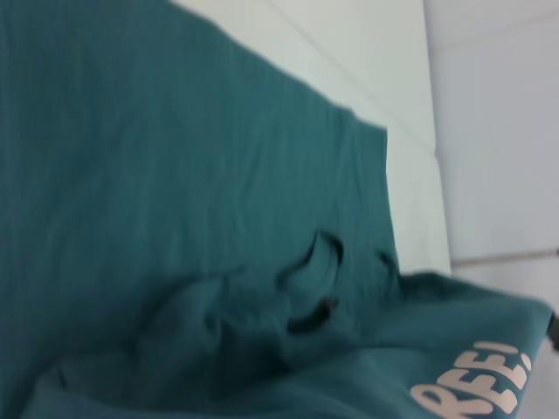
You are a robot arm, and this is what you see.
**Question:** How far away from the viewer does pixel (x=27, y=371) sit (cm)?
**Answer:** I'd say 24 cm.

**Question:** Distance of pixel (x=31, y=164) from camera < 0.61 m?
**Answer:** Yes

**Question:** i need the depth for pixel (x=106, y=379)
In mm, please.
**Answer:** Roughly 265 mm from the viewpoint.

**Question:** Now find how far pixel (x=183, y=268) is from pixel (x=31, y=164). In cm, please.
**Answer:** Estimated: 11 cm.

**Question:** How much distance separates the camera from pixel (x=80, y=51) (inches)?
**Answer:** 11 in from the camera.

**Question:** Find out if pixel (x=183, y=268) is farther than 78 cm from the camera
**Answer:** No

